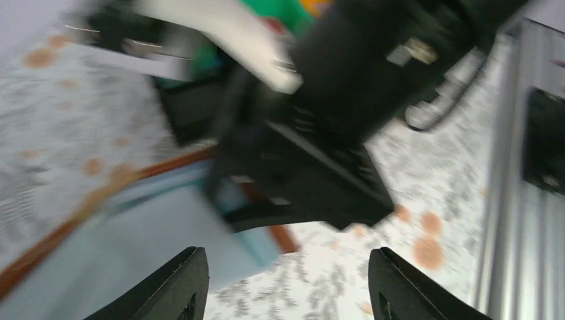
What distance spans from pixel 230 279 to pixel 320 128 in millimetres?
127

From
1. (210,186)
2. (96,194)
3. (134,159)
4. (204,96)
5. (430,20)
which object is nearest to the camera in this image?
(430,20)

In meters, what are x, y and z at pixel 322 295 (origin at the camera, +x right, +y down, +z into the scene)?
(0.044, 0.153, 0.323)

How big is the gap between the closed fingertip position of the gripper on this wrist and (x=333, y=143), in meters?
0.046

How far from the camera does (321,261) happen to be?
340mm

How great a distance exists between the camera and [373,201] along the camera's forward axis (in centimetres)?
10.4

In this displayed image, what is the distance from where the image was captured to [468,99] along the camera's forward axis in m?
0.490

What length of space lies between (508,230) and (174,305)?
46.2 centimetres

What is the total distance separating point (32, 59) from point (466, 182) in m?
0.660

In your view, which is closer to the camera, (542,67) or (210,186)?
(210,186)

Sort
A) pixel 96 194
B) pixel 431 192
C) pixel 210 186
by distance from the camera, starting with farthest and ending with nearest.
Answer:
pixel 431 192 > pixel 96 194 > pixel 210 186

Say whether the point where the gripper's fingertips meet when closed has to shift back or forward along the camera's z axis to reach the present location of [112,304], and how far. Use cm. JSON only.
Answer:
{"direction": "back", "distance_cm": 3.7}

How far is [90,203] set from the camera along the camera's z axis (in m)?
0.339

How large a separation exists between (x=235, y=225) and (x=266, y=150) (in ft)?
0.264

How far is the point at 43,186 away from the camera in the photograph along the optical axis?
341 mm

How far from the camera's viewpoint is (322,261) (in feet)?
1.117

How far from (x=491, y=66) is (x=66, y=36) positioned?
2.420 feet

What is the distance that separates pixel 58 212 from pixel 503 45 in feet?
2.600

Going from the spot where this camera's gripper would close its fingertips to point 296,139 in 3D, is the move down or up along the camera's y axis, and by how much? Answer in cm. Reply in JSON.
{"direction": "up", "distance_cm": 4.1}

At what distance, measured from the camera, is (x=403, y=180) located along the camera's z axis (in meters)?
0.403

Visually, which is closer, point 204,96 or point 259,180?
point 259,180

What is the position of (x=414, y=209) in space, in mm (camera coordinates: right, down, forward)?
(176, 67, 385)

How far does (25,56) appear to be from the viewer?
42.3 centimetres

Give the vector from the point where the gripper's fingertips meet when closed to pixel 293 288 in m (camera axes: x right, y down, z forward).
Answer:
(0.009, 0.111, 0.228)

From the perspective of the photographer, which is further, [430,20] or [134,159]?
[134,159]

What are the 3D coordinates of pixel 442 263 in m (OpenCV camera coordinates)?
(0.198, 0.130, 0.355)

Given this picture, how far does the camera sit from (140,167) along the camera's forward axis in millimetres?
366
